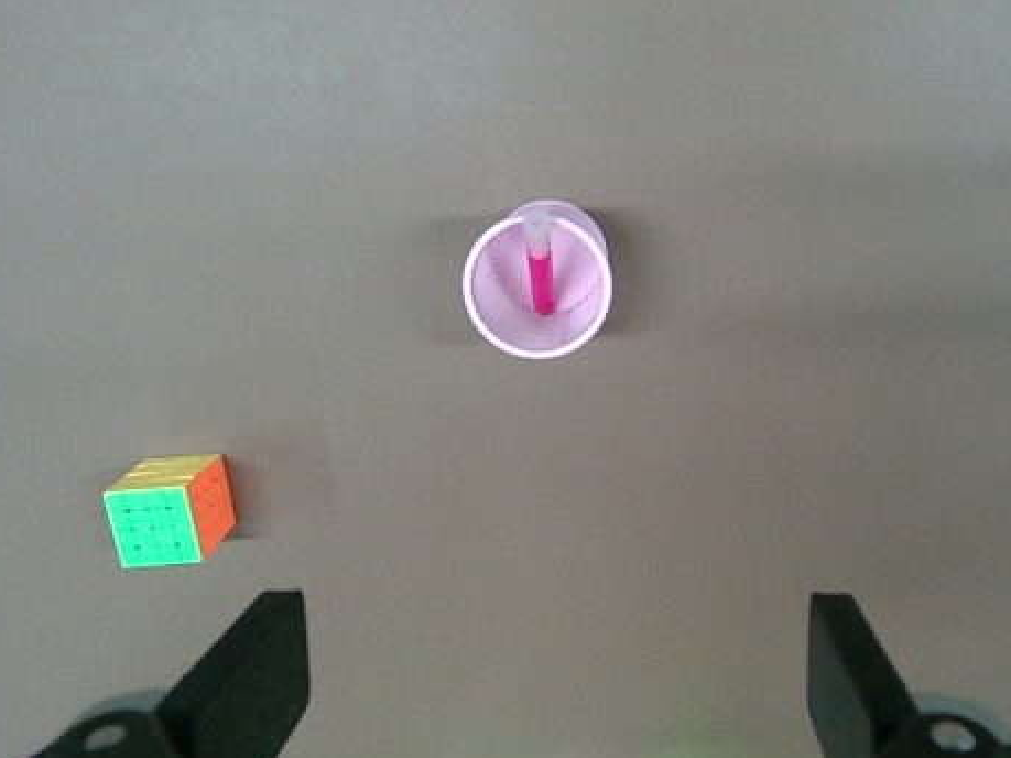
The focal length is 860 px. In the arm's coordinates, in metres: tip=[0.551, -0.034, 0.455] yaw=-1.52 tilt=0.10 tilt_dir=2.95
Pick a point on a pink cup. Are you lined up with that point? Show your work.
Pink cup: at (505, 318)
Spot straight below the gripper: (612, 292)
Gap right in the image: about -0.071 m
Gap up in the image: about -0.008 m
Image right, in the arm's axes = (cos(yaw), sin(yaw)) = (cos(-1.52), sin(-1.52)) = (0.051, -0.999)
Image up, in the arm's axes = (-sin(yaw), cos(yaw)) = (0.999, 0.051)
Move = gap right * image right + gap up * image up = -0.071 * (0.051, -0.999) + (-0.008) * (0.999, 0.051) = (-0.012, 0.071) m
New position = tip + move = (0.551, -0.034) + (-0.012, 0.071) = (0.539, 0.037) m
Length of the move = sqrt((-0.012)^2 + 0.071^2) = 0.072 m
Lined up (within 0.02 m)? 0.072 >= 0.02, so no
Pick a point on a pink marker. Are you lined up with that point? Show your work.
Pink marker: at (534, 219)
Spot straight below the gripper: (612, 292)
Gap right in the image: about -0.042 m
Gap up in the image: about 0.060 m
Image right, in the arm's axes = (cos(yaw), sin(yaw)) = (cos(-1.52), sin(-1.52)) = (0.051, -0.999)
Image up, in the arm's axes = (-sin(yaw), cos(yaw)) = (0.999, 0.051)
Move = gap right * image right + gap up * image up = -0.042 * (0.051, -0.999) + 0.060 * (0.999, 0.051) = (0.058, 0.045) m
New position = tip + move = (0.551, -0.034) + (0.058, 0.045) = (0.609, 0.011) m
Length of the move = sqrt(0.058^2 + 0.045^2) = 0.073 m
Lined up (within 0.02 m)? 0.073 >= 0.02, so no
